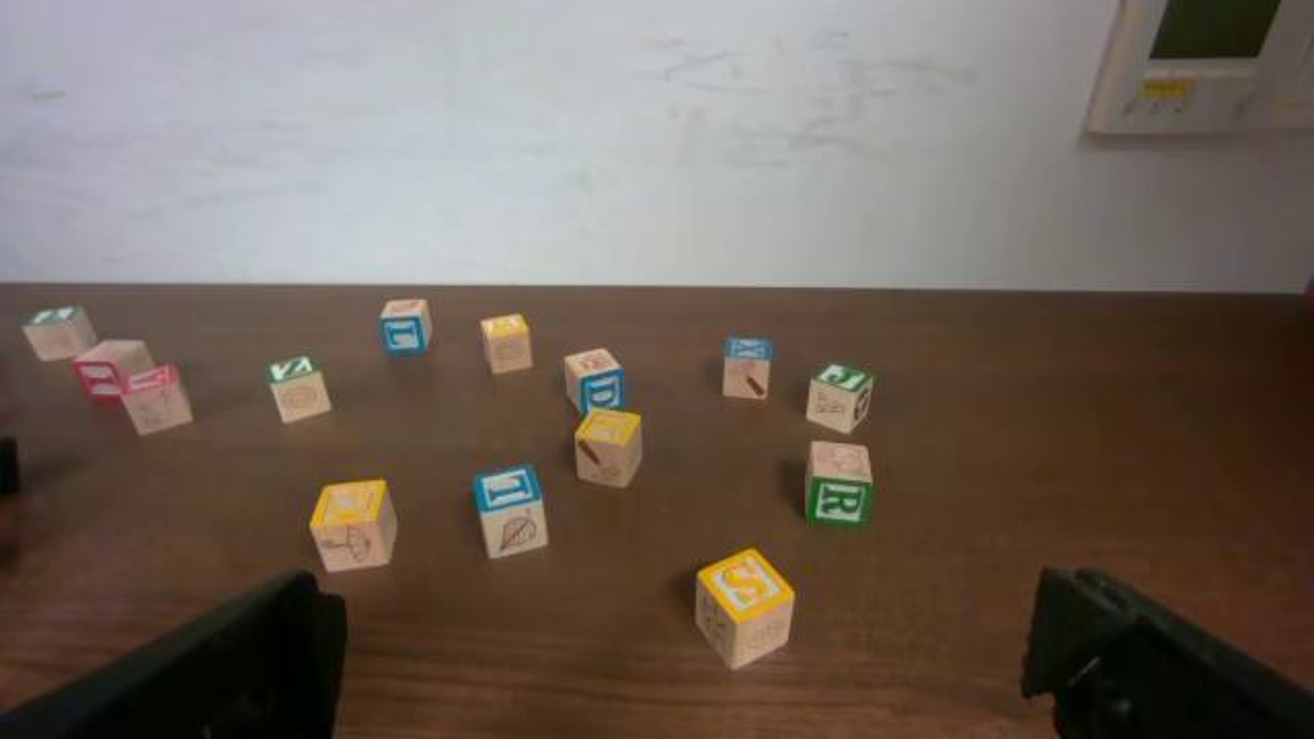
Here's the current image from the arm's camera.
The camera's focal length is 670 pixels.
For an observer opposite the camera and looking at it, does the green R-sided cube at (836, 493) appear to the left of the W-sided cube at (508, 493)?
Answer: yes
Viewing this photo the right way up, on which side of the green R-sided cube at (836, 493) does the W-sided cube at (508, 493) appear: left or right?
Answer: left
